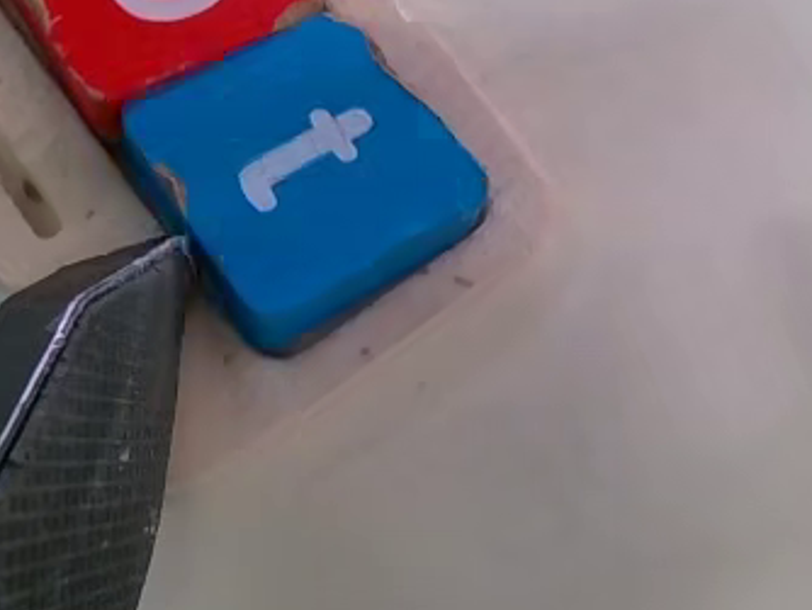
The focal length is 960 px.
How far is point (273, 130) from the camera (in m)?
0.108
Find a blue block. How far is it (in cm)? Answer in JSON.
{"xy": [319, 181], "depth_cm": 10.7}
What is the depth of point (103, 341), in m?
0.076
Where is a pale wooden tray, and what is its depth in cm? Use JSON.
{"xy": [23, 181], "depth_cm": 11.0}
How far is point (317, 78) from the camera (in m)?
0.112
